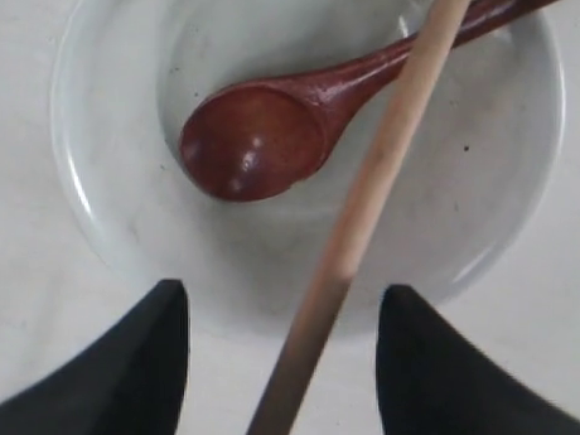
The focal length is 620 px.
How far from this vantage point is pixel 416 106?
11.7 centimetres

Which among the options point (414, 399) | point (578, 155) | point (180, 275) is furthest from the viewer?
point (578, 155)

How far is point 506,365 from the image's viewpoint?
0.256m

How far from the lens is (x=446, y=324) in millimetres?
103

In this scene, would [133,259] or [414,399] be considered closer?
[414,399]

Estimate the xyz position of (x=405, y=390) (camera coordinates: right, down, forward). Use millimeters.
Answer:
(18, 27, 102)

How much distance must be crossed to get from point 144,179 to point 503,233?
0.334 ft

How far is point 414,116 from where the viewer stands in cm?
11.7

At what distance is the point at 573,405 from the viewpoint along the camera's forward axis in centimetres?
26.7

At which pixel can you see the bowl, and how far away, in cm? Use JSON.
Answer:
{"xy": [100, 211], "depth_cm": 16.5}

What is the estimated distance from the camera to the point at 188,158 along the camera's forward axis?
0.184 m

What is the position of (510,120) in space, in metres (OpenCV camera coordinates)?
(0.058, -0.026, 0.167)

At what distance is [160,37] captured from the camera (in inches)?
6.88

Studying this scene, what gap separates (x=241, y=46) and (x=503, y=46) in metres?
0.075

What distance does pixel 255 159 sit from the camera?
0.178 metres

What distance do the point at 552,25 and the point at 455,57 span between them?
43 mm

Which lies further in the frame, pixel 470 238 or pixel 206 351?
pixel 206 351

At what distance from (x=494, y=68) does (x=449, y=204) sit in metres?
0.042
